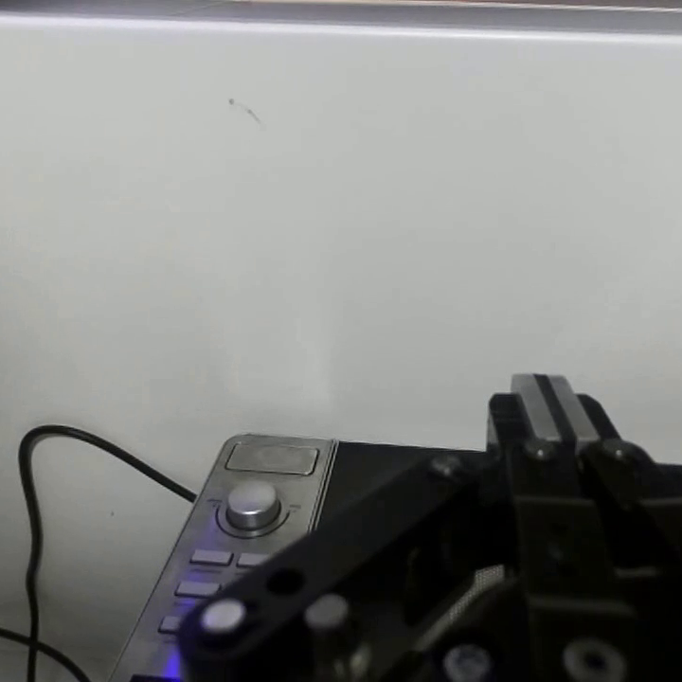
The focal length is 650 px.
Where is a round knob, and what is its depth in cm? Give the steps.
Position in the image: (252, 512)
Edges: (227, 505), (279, 505)
Span in pixels = 279 − 227 = 52 px
True span ≈ 3.1 cm
Depth = focal length × true span / span in pixels = 650 × 3.1 / 52 = 38.8 cm
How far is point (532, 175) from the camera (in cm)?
37.6
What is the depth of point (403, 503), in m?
0.109
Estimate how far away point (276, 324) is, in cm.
43.8
